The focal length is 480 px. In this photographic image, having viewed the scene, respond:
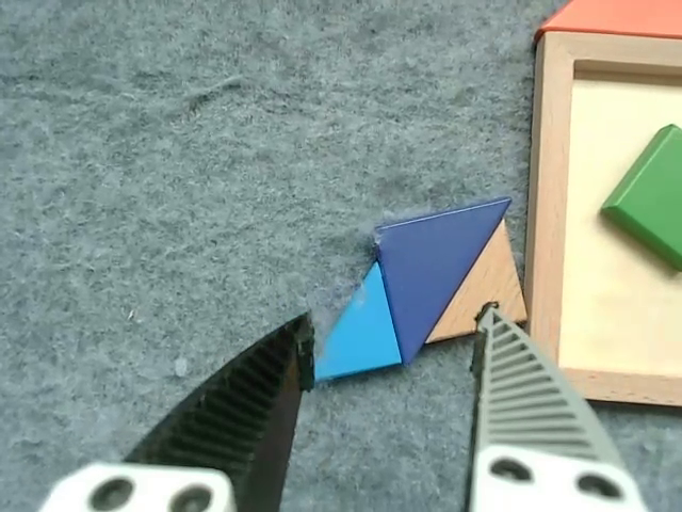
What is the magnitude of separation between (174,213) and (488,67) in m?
0.122

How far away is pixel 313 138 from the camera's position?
6.72 inches

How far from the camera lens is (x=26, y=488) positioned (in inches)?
6.57

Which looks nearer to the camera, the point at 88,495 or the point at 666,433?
the point at 88,495

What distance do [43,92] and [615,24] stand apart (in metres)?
0.201

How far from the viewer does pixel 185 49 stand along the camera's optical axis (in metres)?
0.173

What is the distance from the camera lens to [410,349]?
15.7 cm

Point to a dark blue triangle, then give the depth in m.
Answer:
[432, 268], 0.158 m

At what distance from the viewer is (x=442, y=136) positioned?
170mm

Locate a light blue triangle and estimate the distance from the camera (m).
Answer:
(362, 332), 0.158 m

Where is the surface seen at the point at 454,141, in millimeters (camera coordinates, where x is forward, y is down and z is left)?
(170, -40, -40)

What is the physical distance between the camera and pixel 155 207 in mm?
171

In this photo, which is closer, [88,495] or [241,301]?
[88,495]

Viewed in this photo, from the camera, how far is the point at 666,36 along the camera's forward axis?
16.1cm

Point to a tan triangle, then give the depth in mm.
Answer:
(485, 289), 158 mm

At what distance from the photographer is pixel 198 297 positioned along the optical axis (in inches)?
6.64

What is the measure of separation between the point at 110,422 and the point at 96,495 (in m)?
0.108

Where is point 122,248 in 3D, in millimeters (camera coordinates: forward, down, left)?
(171, -3, 77)

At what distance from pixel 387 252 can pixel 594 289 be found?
0.235 feet

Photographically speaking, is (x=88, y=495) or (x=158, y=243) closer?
(x=88, y=495)
